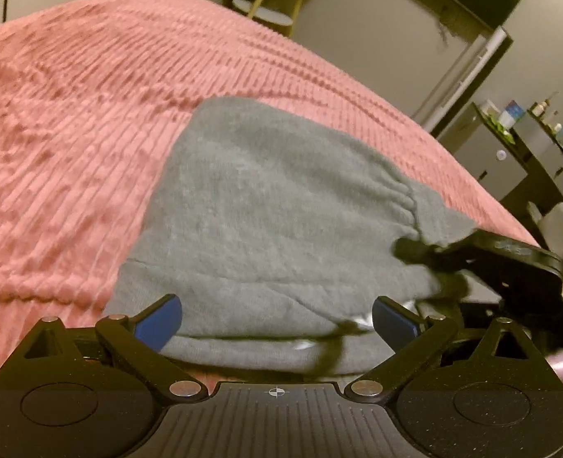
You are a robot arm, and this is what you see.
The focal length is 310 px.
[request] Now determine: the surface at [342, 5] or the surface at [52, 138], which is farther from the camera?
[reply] The surface at [342, 5] sits farther back.
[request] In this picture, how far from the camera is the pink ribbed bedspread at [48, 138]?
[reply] About 20.6 cm from the camera.
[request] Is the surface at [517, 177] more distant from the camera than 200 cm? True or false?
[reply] False
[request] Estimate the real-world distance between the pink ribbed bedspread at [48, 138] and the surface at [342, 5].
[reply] I get 187.1 cm.
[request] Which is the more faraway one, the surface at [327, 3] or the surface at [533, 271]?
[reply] Looks like the surface at [327, 3].
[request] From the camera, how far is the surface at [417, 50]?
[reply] I'd say 147.7 cm.
